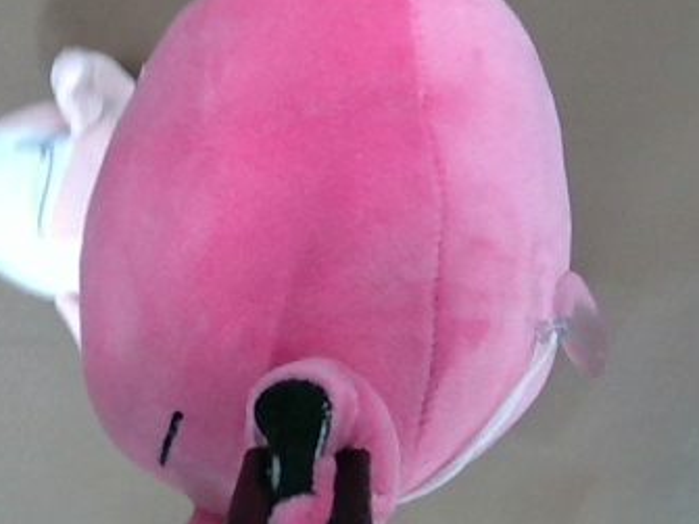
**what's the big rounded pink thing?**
a plush toy

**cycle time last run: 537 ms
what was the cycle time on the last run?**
The last run's cycle time was 537 ms.

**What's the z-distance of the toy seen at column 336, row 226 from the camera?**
The toy seen at column 336, row 226 sits about 172 millimeters away.

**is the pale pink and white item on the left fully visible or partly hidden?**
partly hidden

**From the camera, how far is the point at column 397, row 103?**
Maybe 177 millimeters.

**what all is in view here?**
A big pink plush toy, a paler plush partly hidden behind it, and dark gripper fingers at the bottom edge, over a plain tan surface.

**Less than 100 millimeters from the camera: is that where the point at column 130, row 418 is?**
No.

